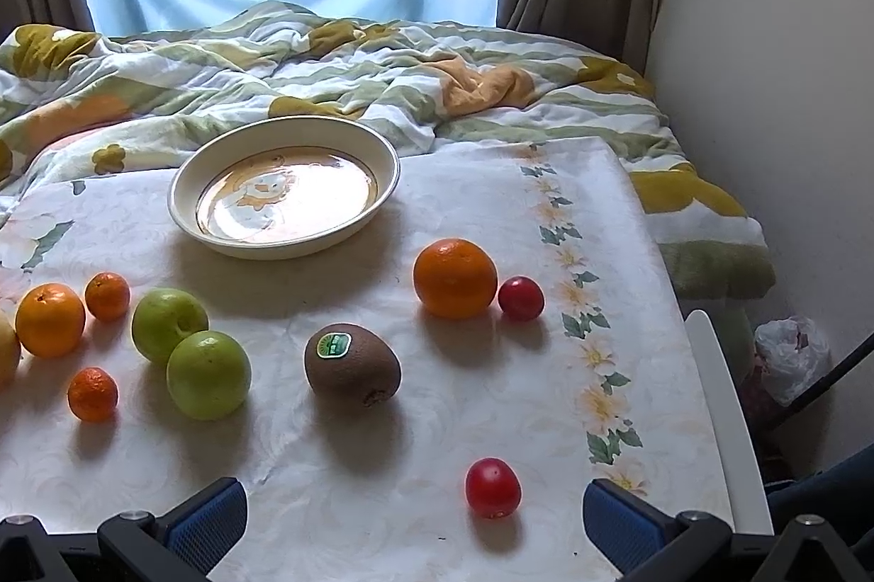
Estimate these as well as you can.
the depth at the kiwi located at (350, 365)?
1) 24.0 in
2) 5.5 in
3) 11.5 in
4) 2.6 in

3) 11.5 in

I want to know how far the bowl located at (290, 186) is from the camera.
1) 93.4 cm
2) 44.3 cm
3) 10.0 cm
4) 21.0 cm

2) 44.3 cm

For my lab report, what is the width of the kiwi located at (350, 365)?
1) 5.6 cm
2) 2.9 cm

1) 5.6 cm

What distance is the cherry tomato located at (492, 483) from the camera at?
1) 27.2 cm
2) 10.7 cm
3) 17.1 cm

1) 27.2 cm

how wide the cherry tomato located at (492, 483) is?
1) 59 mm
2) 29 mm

2) 29 mm

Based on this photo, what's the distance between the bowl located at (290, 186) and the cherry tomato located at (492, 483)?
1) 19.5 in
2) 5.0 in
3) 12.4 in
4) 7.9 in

3) 12.4 in

